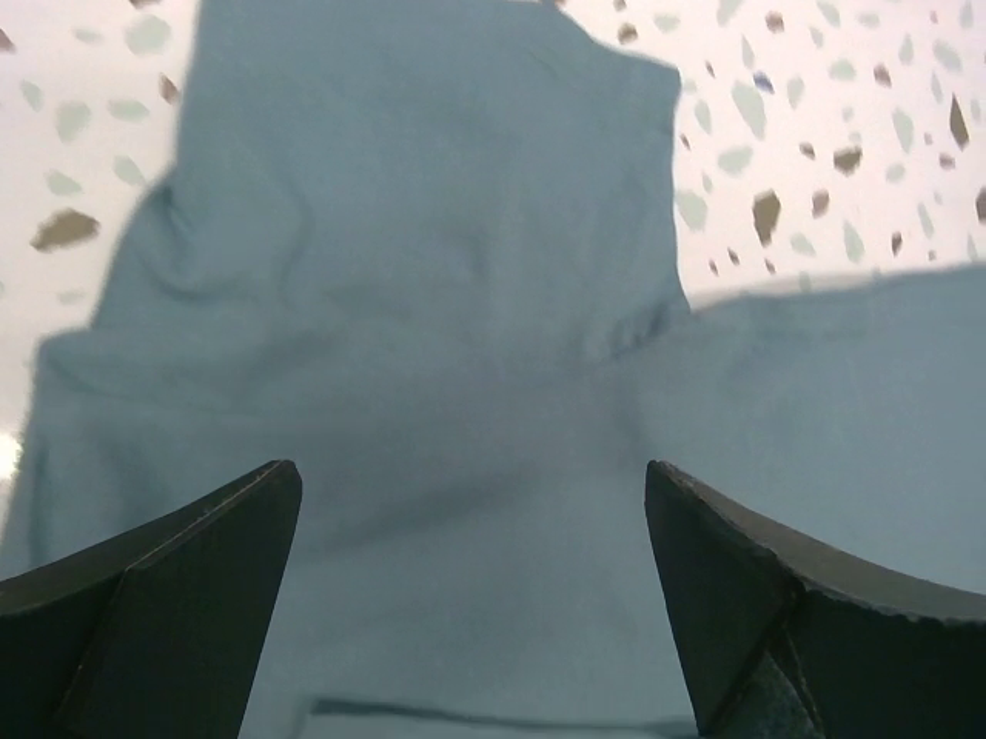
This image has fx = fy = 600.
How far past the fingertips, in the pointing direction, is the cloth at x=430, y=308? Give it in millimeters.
88 mm more.

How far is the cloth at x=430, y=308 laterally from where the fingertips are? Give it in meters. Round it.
Roughly 0.02 m to the left.

